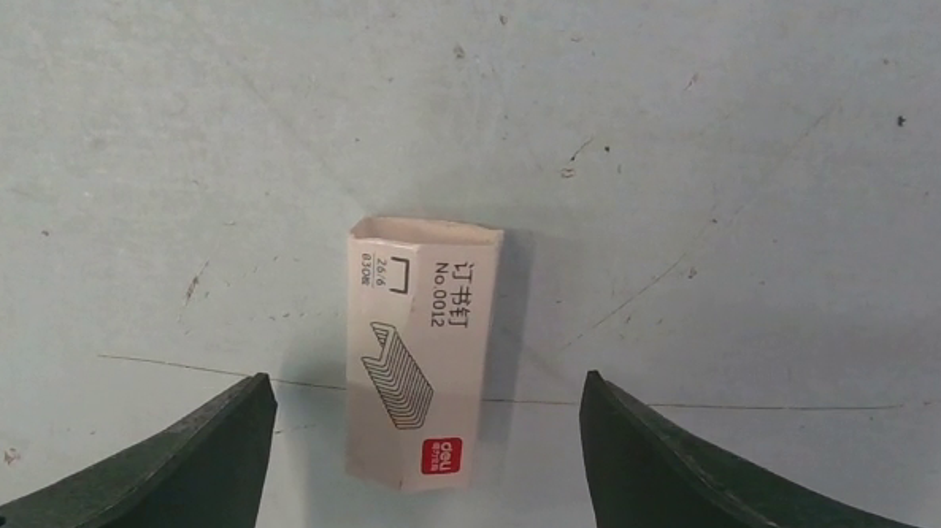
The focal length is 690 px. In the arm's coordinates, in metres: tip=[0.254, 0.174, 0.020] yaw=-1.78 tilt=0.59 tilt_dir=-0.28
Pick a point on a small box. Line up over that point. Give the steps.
Small box: pixel (422, 262)
Spot straight below the gripper: (423, 391)
Offset right in the image ≈ -0.001 m
Offset up in the image ≈ 0.032 m
Image right, in the arm's axes = (cos(yaw), sin(yaw)) = (cos(-1.78), sin(-1.78)) = (-0.208, -0.978)
Image up, in the arm's axes = (-sin(yaw), cos(yaw)) = (0.978, -0.208)
Move = offset right · image right + offset up · image up = -0.001 · (-0.208, -0.978) + 0.032 · (0.978, -0.208) = (0.032, -0.006) m
New position = tip + move = (0.254, 0.174) + (0.032, -0.006) = (0.286, 0.168) m
Length of the move = √(0.032² + (-0.006)²) = 0.033 m
Lined up before moving (within 0.02 m)? 0.033 ≥ 0.02, so no
